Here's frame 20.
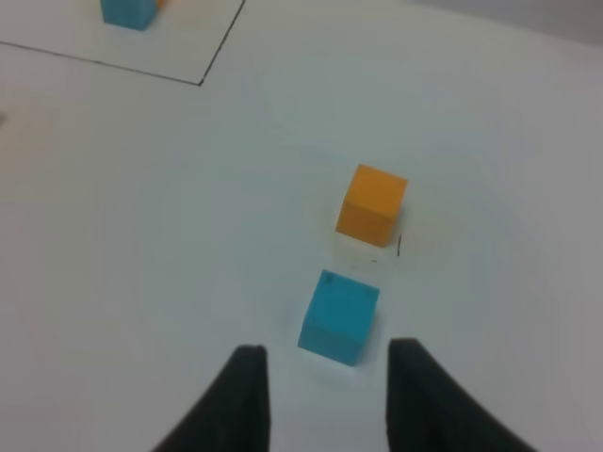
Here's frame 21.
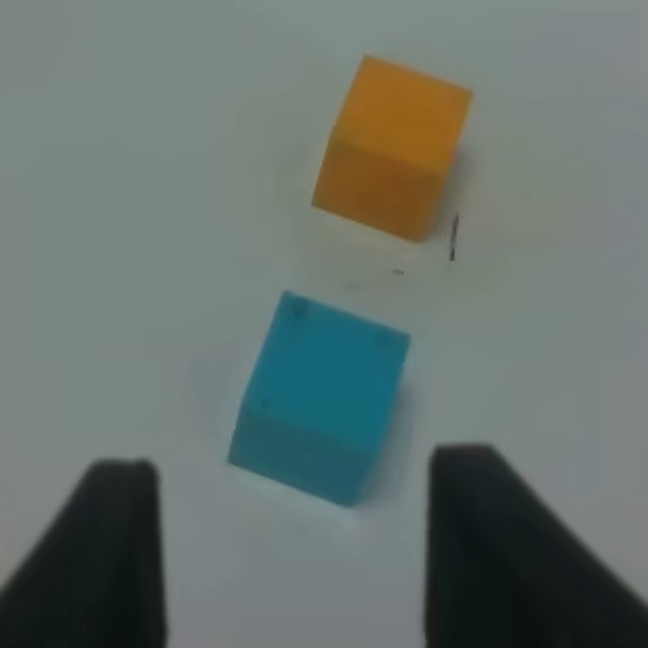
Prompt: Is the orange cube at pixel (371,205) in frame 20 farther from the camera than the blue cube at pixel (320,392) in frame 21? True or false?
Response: true

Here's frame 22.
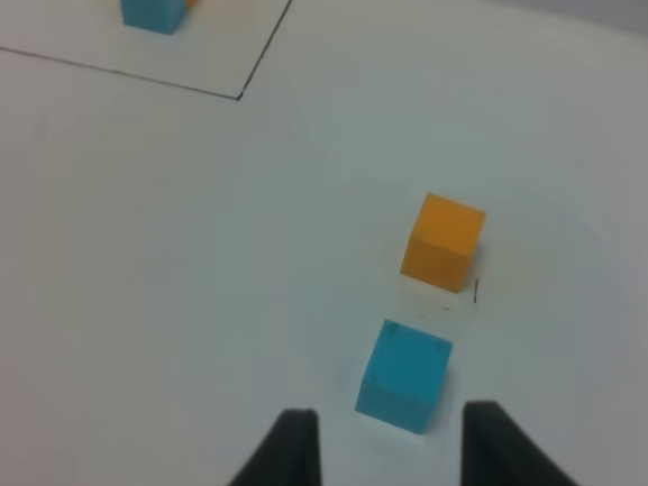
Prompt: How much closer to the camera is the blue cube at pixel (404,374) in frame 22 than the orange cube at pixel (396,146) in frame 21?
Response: 58 mm

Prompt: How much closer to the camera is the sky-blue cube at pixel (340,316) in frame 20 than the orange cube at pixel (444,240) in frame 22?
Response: 59 mm

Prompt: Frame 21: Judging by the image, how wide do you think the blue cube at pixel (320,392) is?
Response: roughly 42 mm

